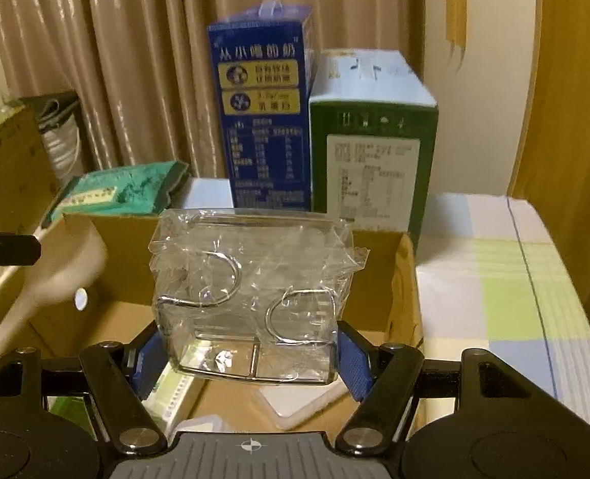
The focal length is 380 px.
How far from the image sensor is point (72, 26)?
3.707 feet

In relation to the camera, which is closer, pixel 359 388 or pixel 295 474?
pixel 295 474

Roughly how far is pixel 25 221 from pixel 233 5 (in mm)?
1023

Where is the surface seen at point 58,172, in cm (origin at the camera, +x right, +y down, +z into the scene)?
(-91.6, -26.4, 126.7)

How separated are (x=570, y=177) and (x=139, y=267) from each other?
0.652 m

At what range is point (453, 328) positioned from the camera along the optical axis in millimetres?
372

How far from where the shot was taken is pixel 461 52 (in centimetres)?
74.3

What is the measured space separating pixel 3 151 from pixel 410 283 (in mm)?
1215

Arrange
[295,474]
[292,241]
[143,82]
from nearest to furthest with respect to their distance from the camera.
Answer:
[295,474], [292,241], [143,82]

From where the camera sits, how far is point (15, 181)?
3.219 ft

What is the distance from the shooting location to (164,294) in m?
0.115

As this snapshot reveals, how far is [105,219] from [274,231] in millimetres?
269

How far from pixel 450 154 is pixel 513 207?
39.3cm

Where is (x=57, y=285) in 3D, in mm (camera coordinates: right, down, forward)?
(-235, 47, 326)

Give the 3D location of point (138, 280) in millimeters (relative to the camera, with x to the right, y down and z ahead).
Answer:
(-163, 44, 376)

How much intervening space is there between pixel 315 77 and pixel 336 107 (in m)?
0.085

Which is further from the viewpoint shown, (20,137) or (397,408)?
(20,137)

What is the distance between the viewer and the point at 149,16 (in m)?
1.133

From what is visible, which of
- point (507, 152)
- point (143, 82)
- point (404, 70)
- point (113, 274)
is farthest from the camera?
point (143, 82)

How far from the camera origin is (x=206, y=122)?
4.431 ft

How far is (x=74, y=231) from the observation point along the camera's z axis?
34.1 cm

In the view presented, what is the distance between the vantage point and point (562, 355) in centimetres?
32.5

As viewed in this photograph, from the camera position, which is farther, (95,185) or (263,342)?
(95,185)
